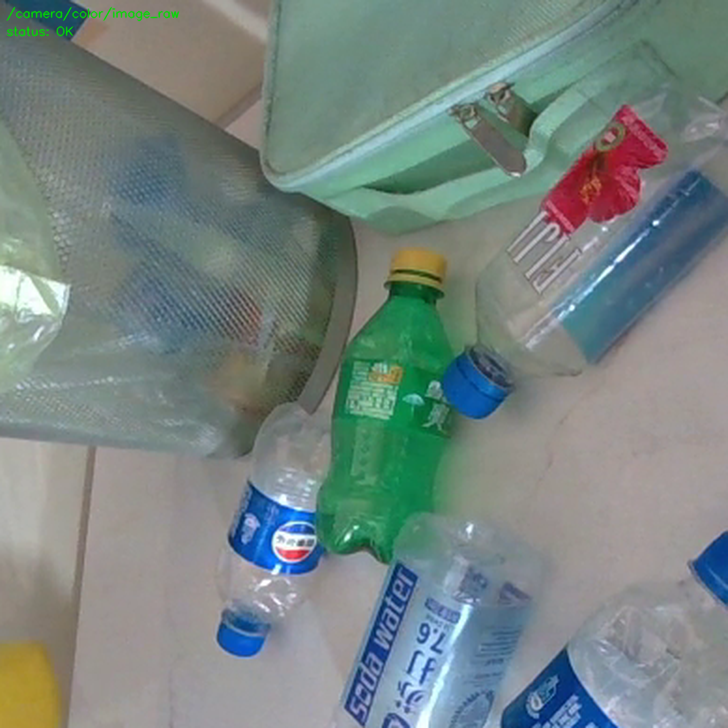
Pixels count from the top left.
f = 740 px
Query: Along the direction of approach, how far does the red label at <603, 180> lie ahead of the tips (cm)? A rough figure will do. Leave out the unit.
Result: 23
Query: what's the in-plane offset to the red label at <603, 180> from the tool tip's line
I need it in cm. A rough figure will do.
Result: 7 to the right, then 3 up
